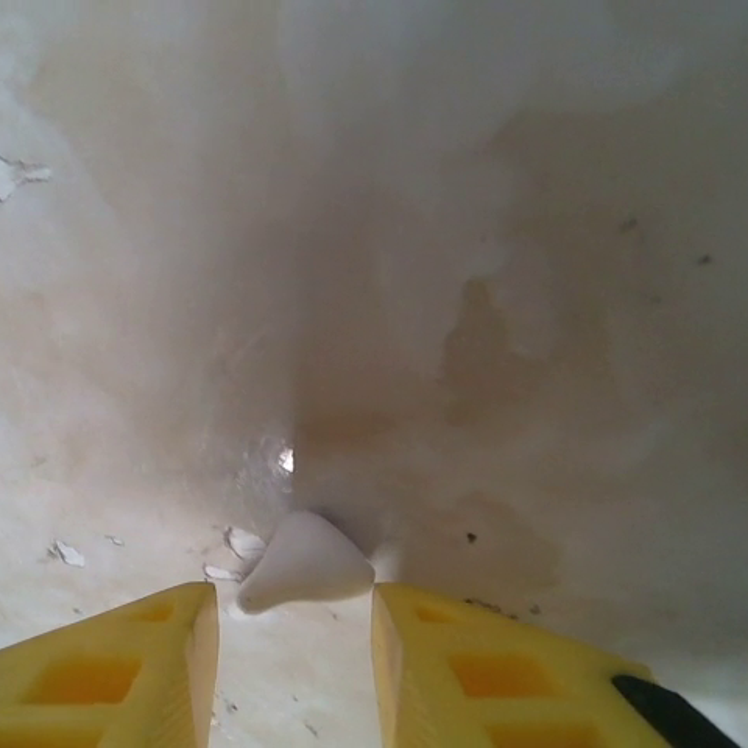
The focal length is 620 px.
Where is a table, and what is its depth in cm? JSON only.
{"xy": [448, 234], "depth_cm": 7.1}
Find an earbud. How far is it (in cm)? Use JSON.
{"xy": [304, 564], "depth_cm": 9.1}
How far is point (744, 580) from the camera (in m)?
0.073
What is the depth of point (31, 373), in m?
0.112
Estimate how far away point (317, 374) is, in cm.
8.6
